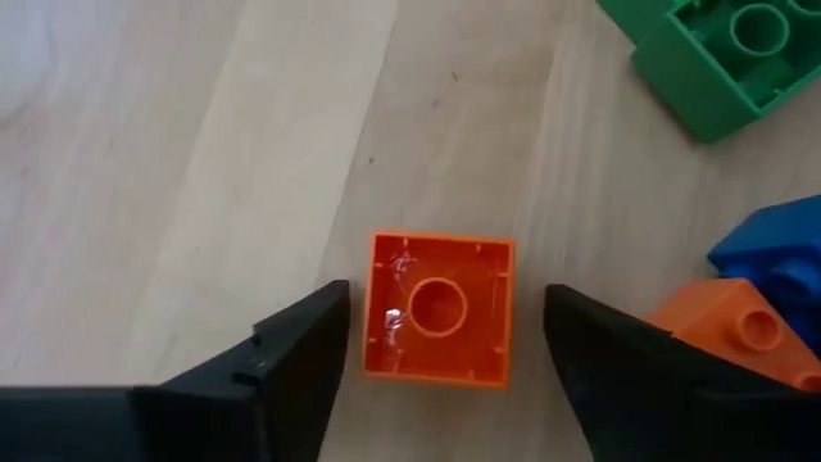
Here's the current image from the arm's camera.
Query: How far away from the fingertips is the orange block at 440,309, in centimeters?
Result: About 1.9 cm
